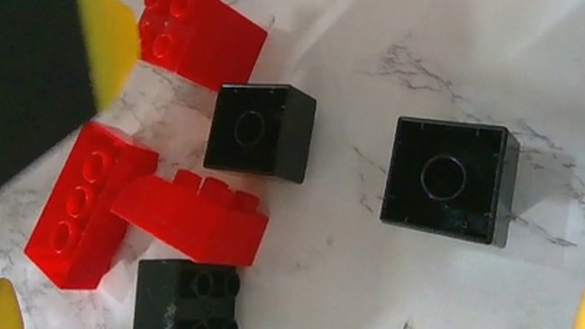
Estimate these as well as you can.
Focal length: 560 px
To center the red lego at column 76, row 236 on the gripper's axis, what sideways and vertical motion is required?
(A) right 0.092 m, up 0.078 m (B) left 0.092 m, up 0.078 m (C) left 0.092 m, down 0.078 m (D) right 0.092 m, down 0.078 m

C

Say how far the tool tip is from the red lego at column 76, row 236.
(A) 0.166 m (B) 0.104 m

A

